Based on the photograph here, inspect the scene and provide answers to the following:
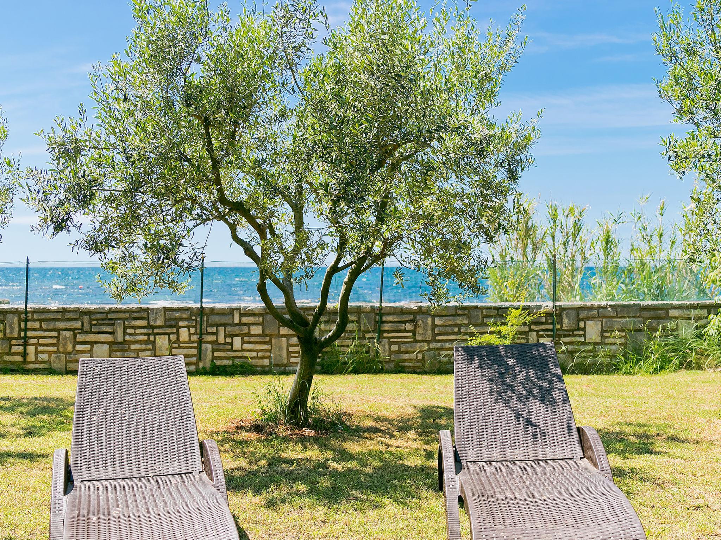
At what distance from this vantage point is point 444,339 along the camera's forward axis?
29.6ft

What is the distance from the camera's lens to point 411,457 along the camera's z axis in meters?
5.22

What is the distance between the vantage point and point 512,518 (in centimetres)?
306

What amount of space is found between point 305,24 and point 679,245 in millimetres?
7921

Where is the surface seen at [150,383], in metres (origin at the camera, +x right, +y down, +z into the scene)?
(-1.45, 0.79, 4.13)

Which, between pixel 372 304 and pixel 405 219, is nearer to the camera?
pixel 405 219

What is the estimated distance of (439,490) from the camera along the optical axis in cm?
428

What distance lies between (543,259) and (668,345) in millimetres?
2349

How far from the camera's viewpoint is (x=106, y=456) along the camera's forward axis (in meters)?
3.69

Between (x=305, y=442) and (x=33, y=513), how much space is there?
2335mm

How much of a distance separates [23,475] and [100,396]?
1.32 metres

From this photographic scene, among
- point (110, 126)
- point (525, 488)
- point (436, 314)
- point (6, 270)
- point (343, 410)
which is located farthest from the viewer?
point (6, 270)

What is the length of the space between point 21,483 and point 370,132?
12.3 feet

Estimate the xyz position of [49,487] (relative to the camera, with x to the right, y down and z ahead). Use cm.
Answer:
(-229, 160, 440)

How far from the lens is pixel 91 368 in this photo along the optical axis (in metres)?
4.16

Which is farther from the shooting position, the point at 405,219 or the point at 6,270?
the point at 6,270

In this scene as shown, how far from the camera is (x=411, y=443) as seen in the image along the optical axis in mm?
5641

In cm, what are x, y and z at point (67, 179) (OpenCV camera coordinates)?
(-233, -72, 474)

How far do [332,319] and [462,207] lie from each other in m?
4.15

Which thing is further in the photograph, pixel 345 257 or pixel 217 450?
pixel 345 257

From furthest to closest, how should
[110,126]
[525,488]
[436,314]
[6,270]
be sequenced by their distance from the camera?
[6,270] → [436,314] → [110,126] → [525,488]

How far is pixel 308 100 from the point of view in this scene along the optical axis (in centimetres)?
473

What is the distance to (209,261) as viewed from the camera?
9.27 meters
